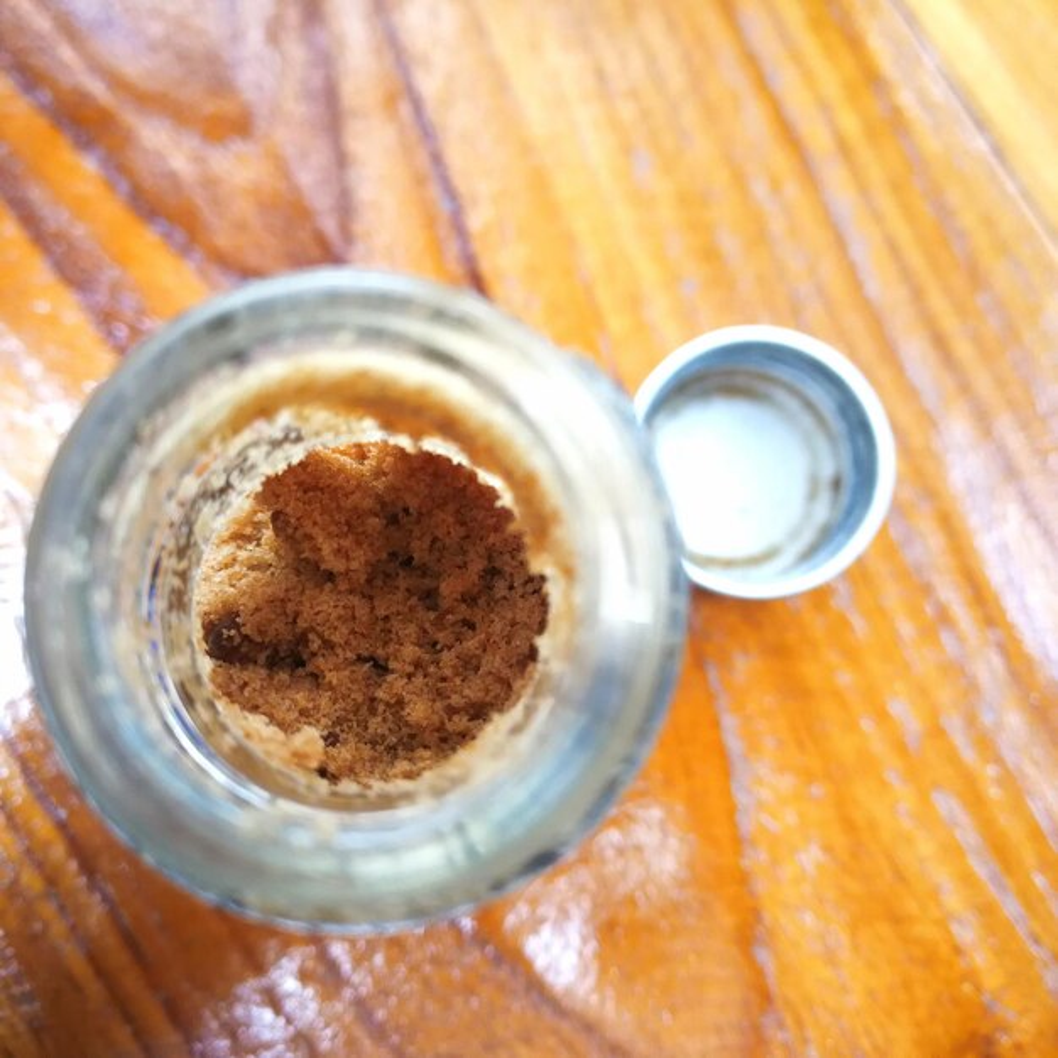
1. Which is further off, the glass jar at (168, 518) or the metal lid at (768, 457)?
metal lid
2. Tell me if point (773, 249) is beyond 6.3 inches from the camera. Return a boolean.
true
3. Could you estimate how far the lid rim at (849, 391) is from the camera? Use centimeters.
21
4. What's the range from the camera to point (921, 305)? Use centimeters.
22
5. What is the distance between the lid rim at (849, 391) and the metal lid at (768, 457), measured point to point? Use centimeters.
2
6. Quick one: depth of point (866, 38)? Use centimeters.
22
